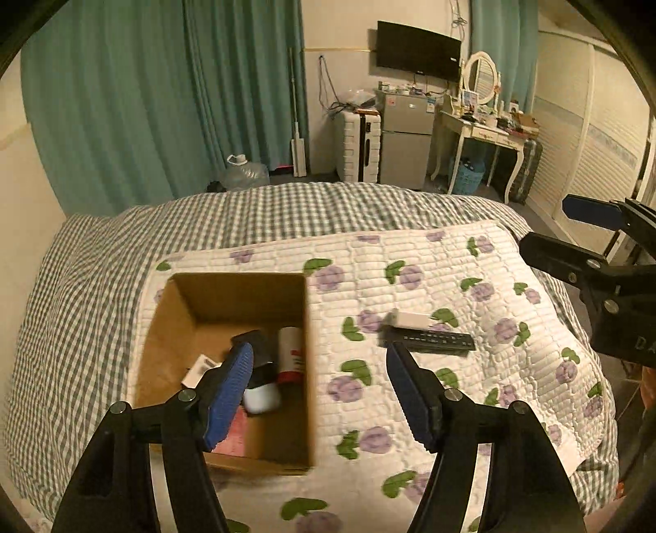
[request] Tell me how far into the scene the surface at x=217, y=301 sits, measured from the camera.
(a) 17 centimetres (b) 33 centimetres
[reply] b
[request] What's the depth of the surface at x=274, y=420 in this frame?
(a) 42 centimetres (b) 19 centimetres (c) 28 centimetres (d) 63 centimetres
[reply] c
[request] Which is further into the scene, the surface at x=521, y=226 or the surface at x=477, y=123?
(a) the surface at x=521, y=226 (b) the surface at x=477, y=123
[reply] b
[request] which one is more distant the surface at x=282, y=160 or the surface at x=405, y=85
(a) the surface at x=282, y=160 (b) the surface at x=405, y=85
[reply] a
[request] Using depth, how far is the surface at x=521, y=226 from the surface at x=385, y=337?
(a) 31 centimetres (b) 50 centimetres
[reply] b
